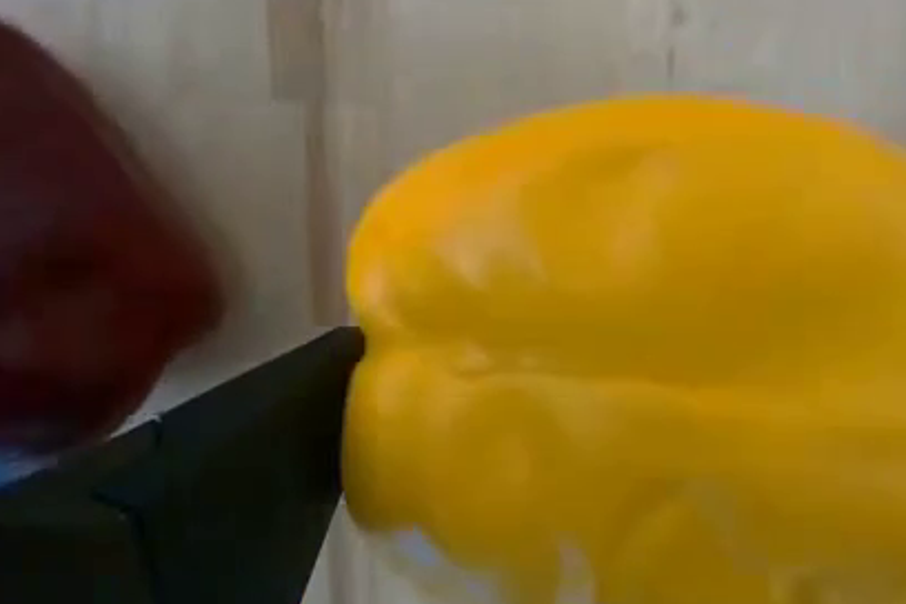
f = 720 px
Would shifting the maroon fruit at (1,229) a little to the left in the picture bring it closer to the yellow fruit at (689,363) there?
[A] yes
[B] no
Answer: [B]
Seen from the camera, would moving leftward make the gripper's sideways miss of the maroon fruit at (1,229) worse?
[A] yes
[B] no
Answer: [B]
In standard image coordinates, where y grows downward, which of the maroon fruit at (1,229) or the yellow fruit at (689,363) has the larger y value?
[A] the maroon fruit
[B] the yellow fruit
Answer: [B]
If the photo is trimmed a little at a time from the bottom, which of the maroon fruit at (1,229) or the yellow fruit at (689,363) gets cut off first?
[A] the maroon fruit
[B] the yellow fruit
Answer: [B]
